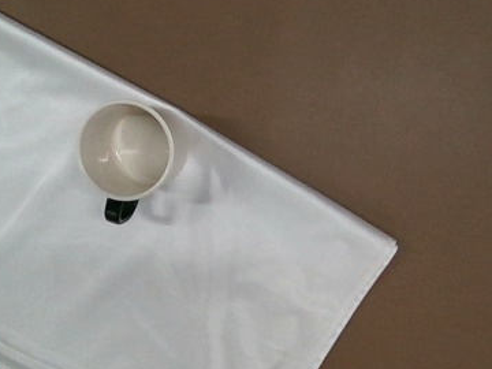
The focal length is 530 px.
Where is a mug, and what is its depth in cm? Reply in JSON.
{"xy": [126, 142], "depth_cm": 57.5}
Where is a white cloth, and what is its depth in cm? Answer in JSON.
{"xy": [198, 313], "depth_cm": 59.5}
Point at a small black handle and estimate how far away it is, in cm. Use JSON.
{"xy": [119, 211], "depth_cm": 52.7}
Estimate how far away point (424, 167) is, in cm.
57.7
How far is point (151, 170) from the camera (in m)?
0.576
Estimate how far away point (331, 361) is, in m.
0.602
